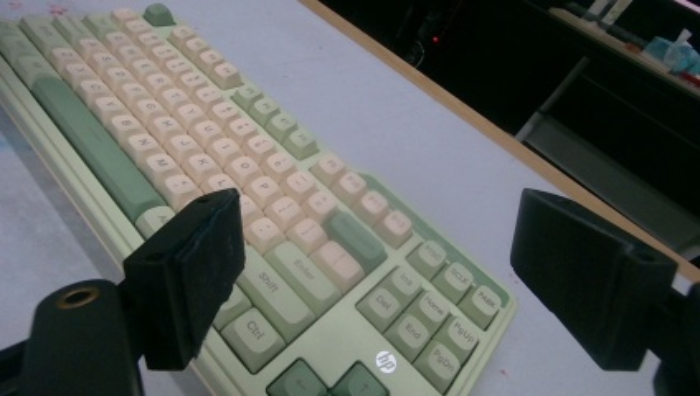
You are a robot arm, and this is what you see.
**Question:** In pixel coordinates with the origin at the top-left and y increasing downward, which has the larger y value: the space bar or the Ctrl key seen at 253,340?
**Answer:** the Ctrl key

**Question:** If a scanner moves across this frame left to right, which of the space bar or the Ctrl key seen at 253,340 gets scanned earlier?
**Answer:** the space bar

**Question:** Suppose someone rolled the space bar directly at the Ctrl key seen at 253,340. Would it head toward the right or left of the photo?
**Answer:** right

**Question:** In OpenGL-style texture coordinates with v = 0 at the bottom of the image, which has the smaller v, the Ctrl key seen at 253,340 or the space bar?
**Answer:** the Ctrl key

